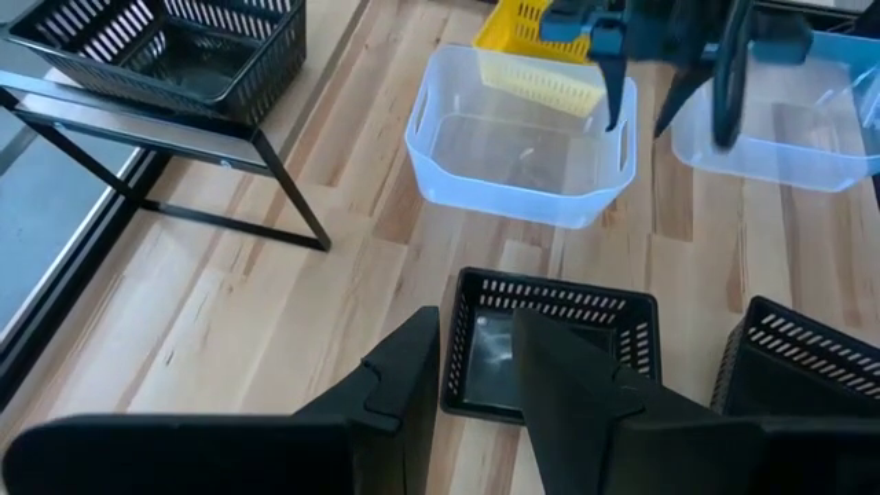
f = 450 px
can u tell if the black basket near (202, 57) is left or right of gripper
left

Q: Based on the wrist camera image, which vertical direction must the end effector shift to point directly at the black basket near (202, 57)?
up

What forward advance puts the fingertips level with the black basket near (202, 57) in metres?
0.266

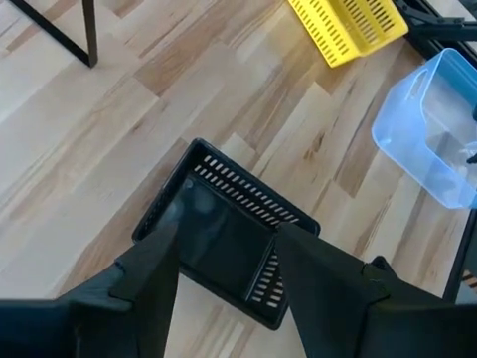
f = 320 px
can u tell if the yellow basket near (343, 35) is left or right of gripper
right

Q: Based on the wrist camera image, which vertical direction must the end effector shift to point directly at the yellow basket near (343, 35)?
up

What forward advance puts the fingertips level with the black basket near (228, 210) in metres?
0.223

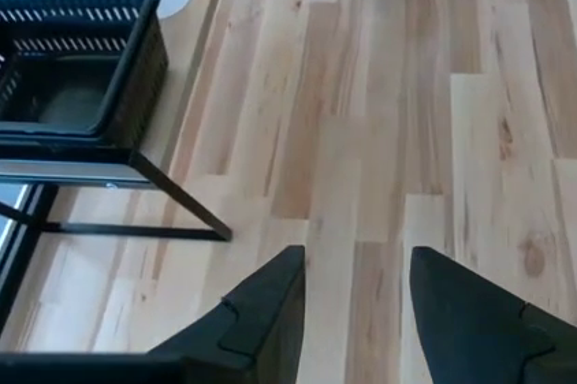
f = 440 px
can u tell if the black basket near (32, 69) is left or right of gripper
left

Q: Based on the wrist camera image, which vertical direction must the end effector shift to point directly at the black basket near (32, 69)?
up

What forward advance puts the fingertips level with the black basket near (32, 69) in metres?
0.253

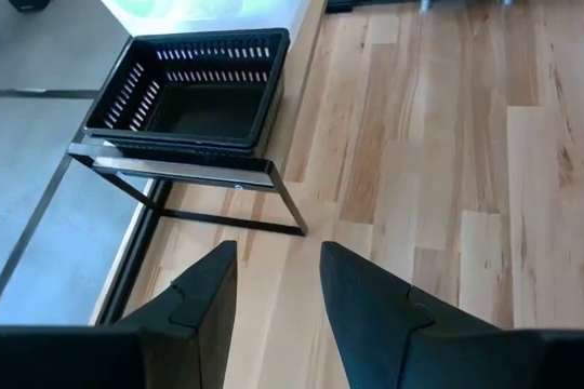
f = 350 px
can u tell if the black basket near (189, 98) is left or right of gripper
left

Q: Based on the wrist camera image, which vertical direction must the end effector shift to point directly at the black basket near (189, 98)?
up

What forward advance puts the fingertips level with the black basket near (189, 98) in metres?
0.261

